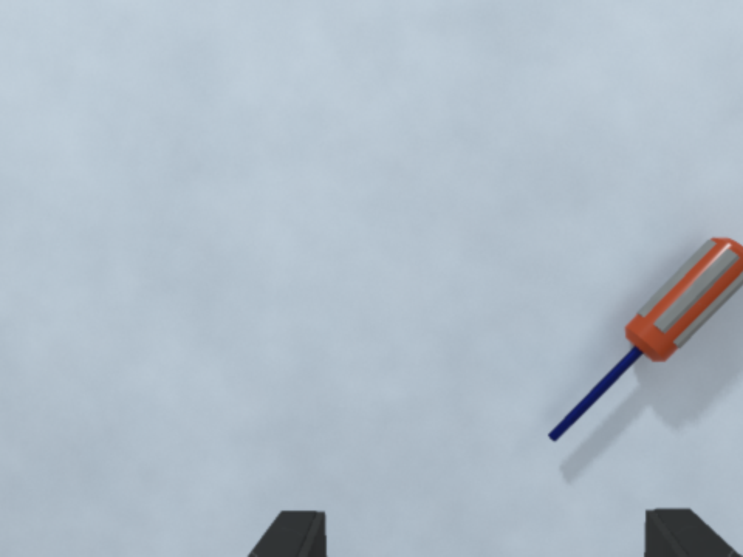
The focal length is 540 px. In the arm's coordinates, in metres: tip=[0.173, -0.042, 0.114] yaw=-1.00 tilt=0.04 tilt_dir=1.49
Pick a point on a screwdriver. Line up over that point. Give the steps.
Screwdriver: at (675, 313)
Spot straight below the gripper: (473, 415)
Offset right in the image ≈ 0.076 m
Offset up in the image ≈ 0.045 m
Image right, in the arm's axes = (cos(yaw), sin(yaw)) = (cos(-1.00), sin(-1.00)) = (0.540, -0.841)
Image up, in the arm's axes = (-sin(yaw), cos(yaw)) = (0.841, 0.540)
Move = offset right × image right + offset up × image up = 0.076 × (0.540, -0.841) + 0.045 × (0.841, 0.540) = (0.079, -0.040) m
Target = tip + move = (0.173, -0.042) + (0.079, -0.040) = (0.252, -0.082) m
Length of the move = √(0.079² + (-0.040)²) = 0.089 m
Lined up to begin with (within 0.02 m)? 0.089 ≥ 0.02, so no
